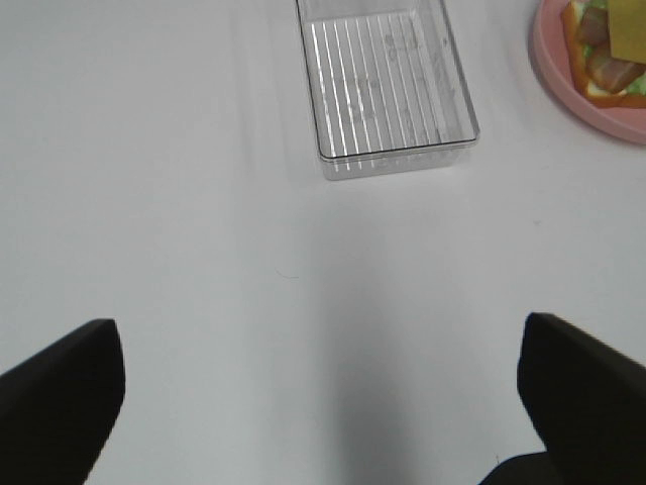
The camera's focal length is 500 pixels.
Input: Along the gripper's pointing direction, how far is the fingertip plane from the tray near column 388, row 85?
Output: Still 390 millimeters.
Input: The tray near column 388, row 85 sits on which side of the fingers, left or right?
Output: It's right for the tray near column 388, row 85.
